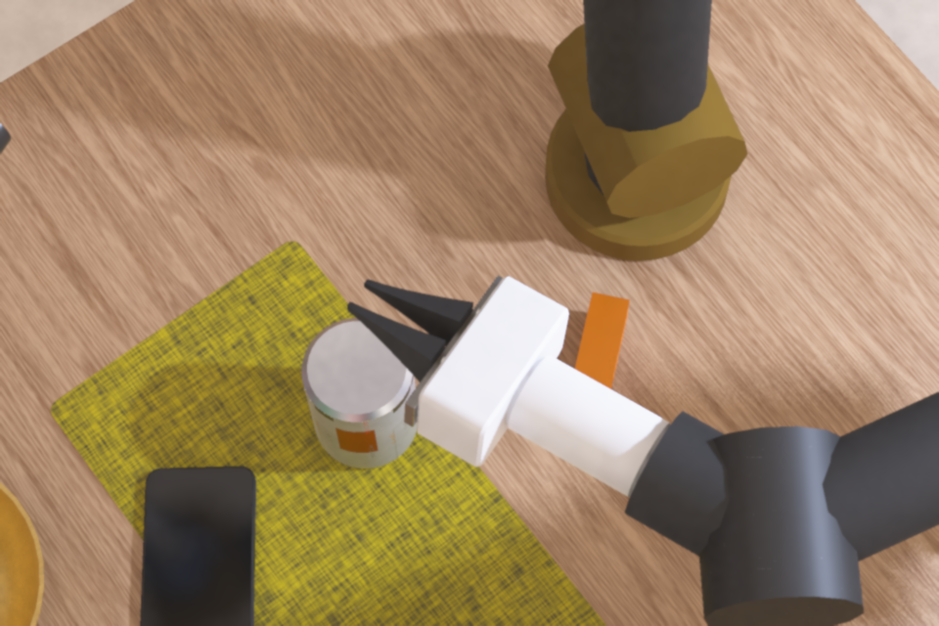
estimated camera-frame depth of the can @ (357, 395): 132cm
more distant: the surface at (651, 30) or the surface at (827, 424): The surface at (827, 424)
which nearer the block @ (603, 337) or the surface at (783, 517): The surface at (783, 517)
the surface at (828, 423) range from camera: 143cm
